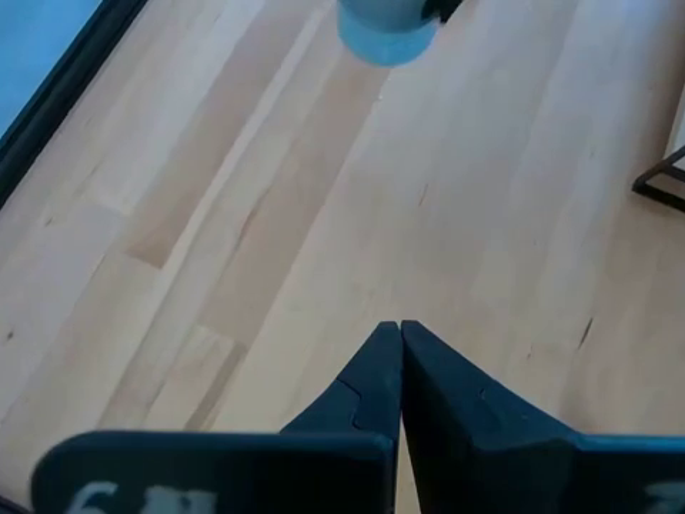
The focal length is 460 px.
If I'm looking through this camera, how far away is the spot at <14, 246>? 0.379 m
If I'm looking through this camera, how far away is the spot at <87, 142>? 0.406 m
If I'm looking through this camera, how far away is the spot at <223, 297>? 0.370 m
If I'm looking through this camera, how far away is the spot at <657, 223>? 0.393 m
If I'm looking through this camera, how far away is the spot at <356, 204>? 0.394 m
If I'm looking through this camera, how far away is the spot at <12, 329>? 0.361 m
